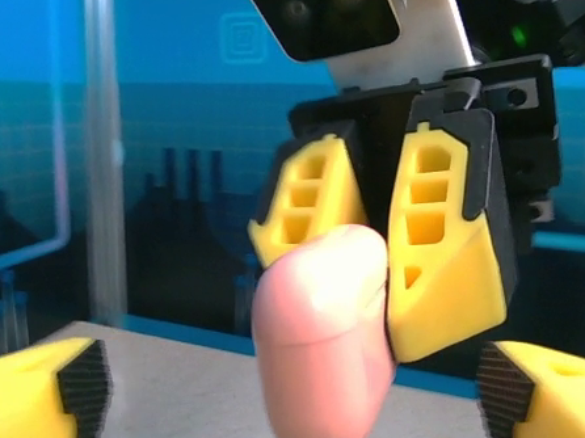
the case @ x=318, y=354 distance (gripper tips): 1.0 centimetres
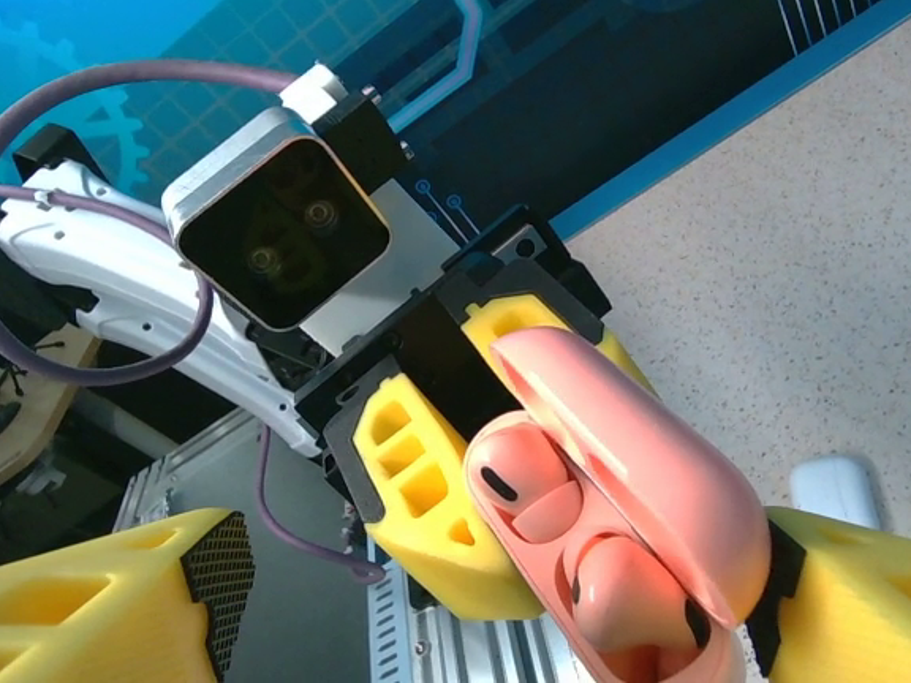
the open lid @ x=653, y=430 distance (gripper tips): 3.0 centimetres
